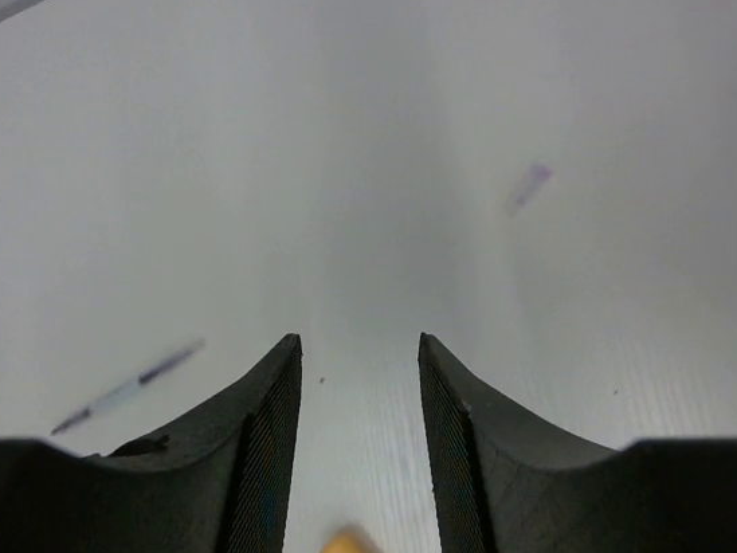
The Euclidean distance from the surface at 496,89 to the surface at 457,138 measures 4 cm.
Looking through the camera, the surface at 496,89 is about 31 cm away.
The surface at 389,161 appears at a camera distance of 33 cm.
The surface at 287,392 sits 12 cm from the camera.
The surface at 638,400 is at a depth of 27 cm.
